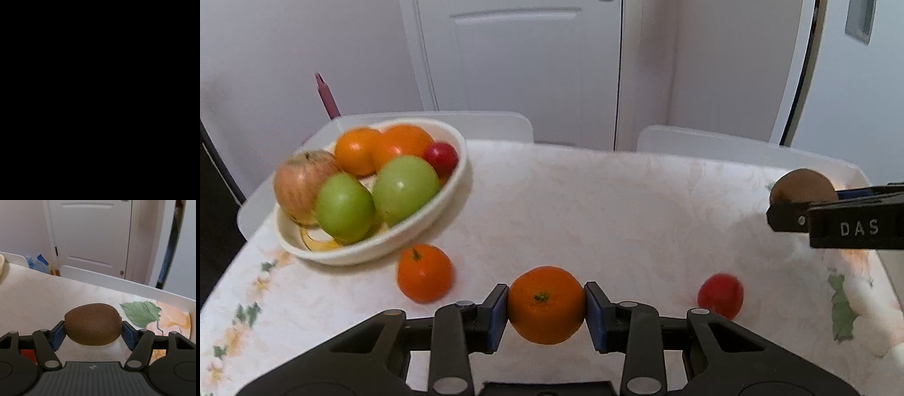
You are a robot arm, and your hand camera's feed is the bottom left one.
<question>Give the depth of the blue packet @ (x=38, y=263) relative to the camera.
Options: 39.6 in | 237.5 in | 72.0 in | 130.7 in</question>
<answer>39.6 in</answer>
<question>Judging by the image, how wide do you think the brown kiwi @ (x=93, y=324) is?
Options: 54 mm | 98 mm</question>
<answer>54 mm</answer>
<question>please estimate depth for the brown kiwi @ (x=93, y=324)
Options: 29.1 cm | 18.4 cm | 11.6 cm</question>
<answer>11.6 cm</answer>
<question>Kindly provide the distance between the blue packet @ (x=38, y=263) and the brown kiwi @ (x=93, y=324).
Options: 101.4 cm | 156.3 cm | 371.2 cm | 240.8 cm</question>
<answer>101.4 cm</answer>
